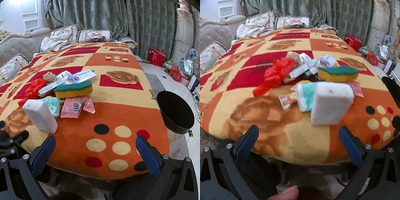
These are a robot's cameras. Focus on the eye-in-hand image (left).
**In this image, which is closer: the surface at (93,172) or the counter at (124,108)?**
the surface at (93,172)

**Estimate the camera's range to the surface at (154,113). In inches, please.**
9.6 in

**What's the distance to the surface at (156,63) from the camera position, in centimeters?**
178.8 cm

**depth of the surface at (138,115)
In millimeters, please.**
238 mm

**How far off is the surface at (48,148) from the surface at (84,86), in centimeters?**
17.0 cm

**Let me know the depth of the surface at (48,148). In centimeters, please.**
8.4 cm

